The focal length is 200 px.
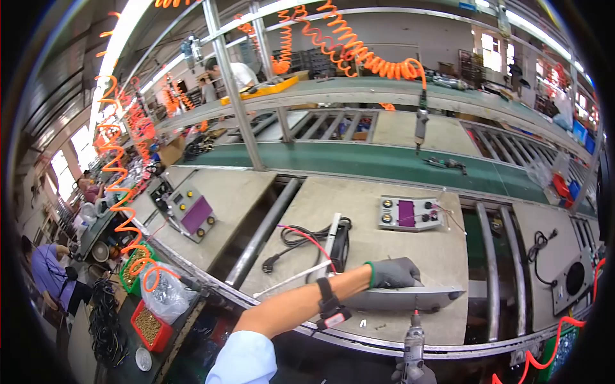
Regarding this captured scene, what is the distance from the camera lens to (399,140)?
3.545 feet

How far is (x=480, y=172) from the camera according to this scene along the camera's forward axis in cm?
74.7

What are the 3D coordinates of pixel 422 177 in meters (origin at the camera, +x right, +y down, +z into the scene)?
(0.514, -0.087, 0.824)

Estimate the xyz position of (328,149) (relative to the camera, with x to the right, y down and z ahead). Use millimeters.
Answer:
(95, -280, 1154)

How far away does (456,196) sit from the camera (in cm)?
68.4

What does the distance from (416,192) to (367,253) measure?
0.350 metres

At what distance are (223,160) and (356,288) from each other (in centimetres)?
126.0

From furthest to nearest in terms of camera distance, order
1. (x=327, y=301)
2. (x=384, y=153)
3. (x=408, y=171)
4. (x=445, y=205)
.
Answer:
(x=384, y=153), (x=408, y=171), (x=445, y=205), (x=327, y=301)

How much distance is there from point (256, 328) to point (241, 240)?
2.587 feet

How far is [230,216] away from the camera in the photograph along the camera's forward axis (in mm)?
823

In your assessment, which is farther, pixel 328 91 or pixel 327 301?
pixel 328 91

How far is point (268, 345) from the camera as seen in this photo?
0.241m

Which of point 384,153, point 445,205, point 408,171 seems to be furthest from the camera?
point 384,153

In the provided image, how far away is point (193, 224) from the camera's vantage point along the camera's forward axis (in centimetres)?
69.5

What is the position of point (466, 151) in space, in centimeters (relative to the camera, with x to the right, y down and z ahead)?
(95.3, -27.6, 92.8)

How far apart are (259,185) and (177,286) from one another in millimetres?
623

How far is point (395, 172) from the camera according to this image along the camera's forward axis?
2.937 ft

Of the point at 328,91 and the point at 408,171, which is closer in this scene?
the point at 328,91

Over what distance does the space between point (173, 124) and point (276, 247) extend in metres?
1.328

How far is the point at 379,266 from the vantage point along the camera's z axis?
342mm

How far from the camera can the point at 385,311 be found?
44.0 cm

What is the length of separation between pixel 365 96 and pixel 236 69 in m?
1.756
